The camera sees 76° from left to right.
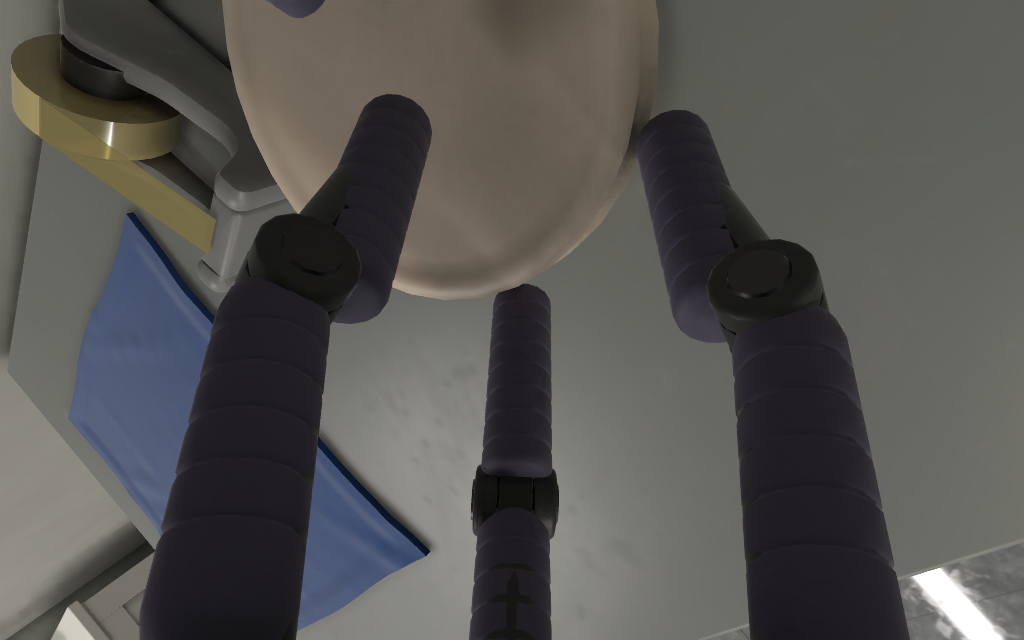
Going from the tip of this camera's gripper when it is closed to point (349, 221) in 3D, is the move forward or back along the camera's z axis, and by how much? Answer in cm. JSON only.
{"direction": "back", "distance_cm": 3.6}

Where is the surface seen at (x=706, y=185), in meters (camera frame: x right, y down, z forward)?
(0.031, -0.021, 0.103)

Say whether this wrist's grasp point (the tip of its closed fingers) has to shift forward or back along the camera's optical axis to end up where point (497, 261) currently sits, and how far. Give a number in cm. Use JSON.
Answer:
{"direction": "forward", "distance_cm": 1.9}

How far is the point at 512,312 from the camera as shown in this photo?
147mm

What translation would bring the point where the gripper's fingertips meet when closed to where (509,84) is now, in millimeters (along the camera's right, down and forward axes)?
(-4, -29, 0)

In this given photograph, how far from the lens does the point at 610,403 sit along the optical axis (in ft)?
0.88

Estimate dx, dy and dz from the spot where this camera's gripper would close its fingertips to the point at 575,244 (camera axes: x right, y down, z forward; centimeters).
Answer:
(1.0, 0.1, 1.0)

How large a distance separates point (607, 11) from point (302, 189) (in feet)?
0.30

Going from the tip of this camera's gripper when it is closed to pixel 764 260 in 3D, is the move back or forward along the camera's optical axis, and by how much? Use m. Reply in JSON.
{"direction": "back", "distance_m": 0.044}

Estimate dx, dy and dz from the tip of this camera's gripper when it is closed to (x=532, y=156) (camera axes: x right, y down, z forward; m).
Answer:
(0.001, -0.016, 0.004)

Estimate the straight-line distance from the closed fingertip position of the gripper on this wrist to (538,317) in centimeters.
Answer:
2.5

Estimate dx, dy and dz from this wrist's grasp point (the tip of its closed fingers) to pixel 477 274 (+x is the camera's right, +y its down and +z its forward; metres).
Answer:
(-0.011, 0.007, 0.023)

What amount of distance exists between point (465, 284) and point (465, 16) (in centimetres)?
5.7

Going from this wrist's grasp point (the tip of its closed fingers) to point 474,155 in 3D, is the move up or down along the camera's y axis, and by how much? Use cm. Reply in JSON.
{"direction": "up", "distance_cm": 1.8}

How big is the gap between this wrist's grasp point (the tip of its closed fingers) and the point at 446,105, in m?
0.03

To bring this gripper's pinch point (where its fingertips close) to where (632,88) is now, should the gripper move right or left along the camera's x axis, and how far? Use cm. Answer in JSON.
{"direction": "right", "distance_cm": 1.8}

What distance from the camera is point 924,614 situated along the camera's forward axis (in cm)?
127.2

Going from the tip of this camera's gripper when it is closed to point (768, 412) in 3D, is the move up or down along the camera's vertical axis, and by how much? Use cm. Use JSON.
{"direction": "down", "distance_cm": 2.8}

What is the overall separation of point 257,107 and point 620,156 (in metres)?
0.10

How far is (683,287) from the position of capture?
92 mm
